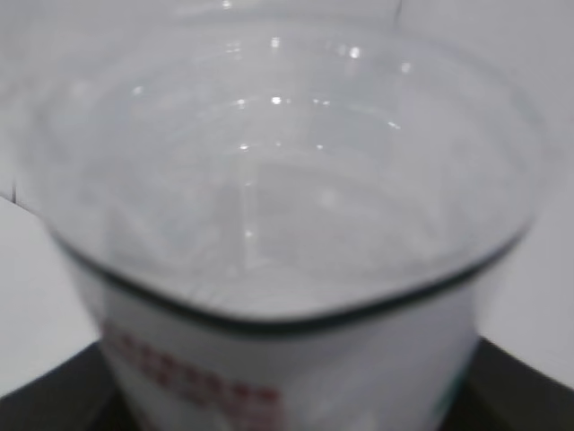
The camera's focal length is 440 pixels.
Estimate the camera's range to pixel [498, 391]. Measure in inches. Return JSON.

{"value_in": 3}

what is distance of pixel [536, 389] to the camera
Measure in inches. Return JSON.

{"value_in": 3}

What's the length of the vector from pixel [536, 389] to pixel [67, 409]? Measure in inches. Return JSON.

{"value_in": 3}

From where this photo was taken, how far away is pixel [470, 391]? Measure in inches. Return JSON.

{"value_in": 3}

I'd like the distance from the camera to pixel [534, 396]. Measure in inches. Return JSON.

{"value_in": 3}

